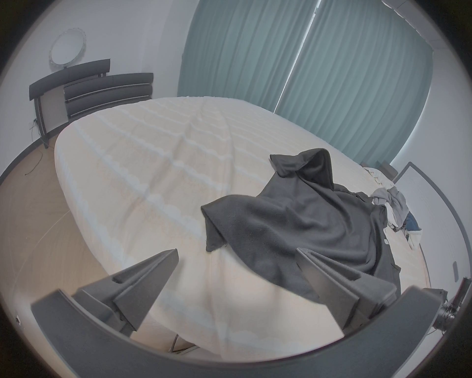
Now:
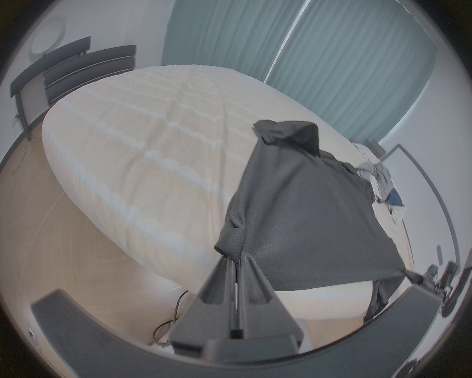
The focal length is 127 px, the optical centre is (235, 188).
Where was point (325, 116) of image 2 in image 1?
[334, 142]
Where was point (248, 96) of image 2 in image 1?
[258, 129]
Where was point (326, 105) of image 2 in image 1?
[335, 131]
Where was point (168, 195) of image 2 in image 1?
[167, 248]
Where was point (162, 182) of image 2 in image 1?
[162, 233]
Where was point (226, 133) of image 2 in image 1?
[233, 175]
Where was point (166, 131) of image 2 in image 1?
[171, 171]
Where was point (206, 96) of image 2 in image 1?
[215, 131]
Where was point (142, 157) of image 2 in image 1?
[143, 202]
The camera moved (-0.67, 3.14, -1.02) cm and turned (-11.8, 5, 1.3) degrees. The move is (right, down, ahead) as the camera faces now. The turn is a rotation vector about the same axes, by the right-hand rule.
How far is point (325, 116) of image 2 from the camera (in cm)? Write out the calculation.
In image 1: (334, 142)
Lens distortion: too large to triangulate
Estimated depth ≈ 121.0 cm
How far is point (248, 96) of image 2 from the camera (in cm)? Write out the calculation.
In image 1: (258, 129)
Lens distortion: too large to triangulate
Estimated depth ≈ 43.3 cm
